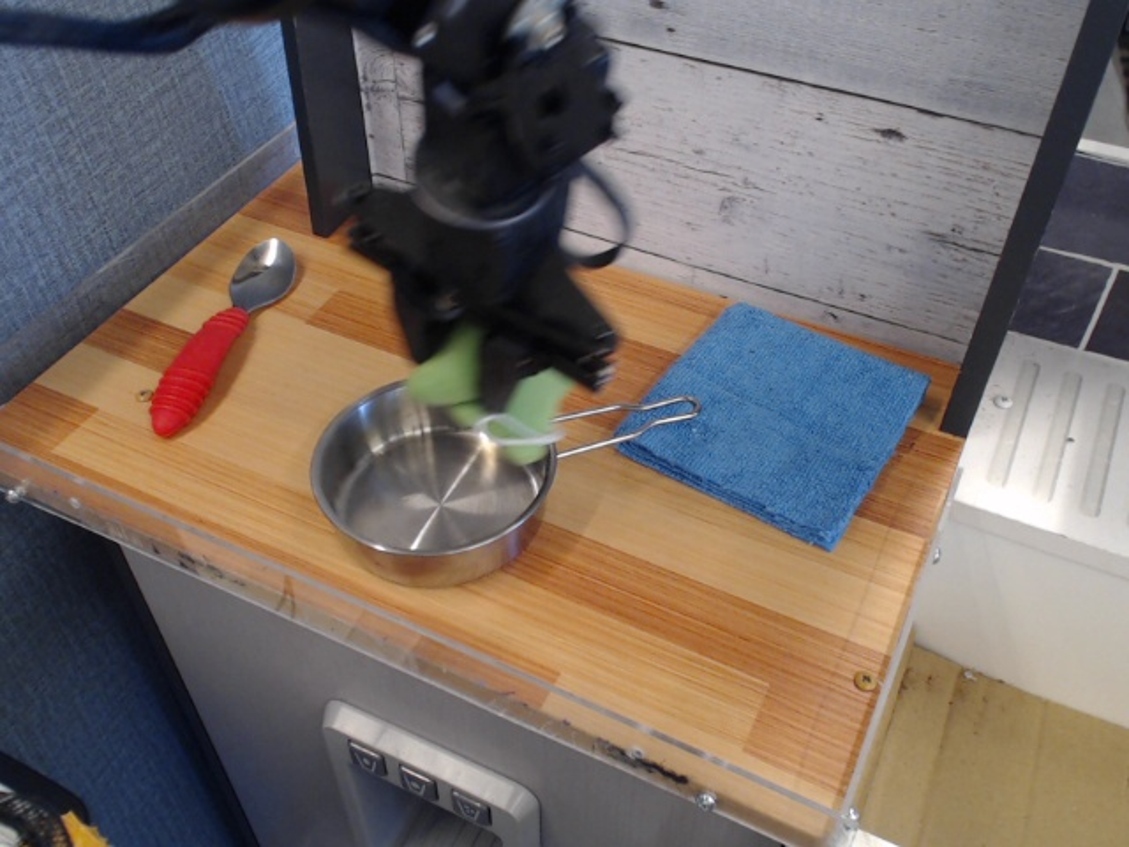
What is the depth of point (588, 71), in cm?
27.4
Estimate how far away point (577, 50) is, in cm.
26.4
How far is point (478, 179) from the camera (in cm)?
29.3
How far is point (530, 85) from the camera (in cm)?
26.1
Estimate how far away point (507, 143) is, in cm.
28.7
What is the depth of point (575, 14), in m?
0.253
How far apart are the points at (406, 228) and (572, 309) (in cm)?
6.2
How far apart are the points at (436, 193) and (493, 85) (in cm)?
3.8
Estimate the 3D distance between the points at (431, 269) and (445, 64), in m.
0.080
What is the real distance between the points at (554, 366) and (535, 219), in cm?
5.3
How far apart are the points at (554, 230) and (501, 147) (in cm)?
7.4
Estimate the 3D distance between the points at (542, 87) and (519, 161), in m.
0.026
